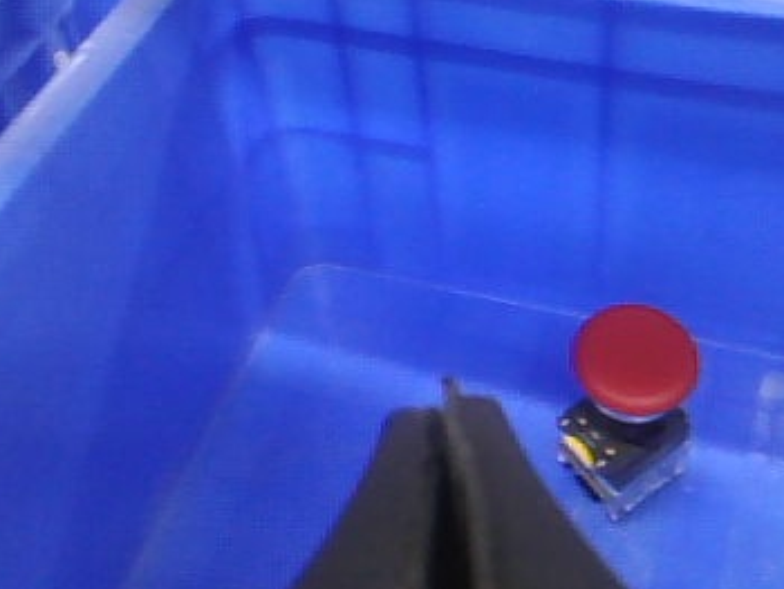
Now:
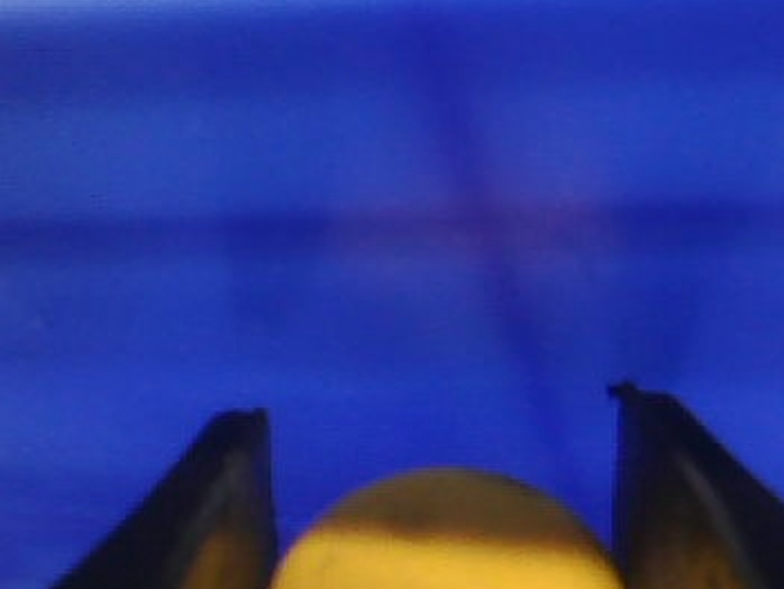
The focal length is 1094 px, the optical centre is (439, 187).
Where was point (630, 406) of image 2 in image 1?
on the gripper
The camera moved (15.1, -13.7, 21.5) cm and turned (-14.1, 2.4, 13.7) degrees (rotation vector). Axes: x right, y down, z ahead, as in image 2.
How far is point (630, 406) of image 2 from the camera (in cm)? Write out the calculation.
In image 1: it moves with the camera, so can't triangulate
Depth by eye: about 10.7 cm
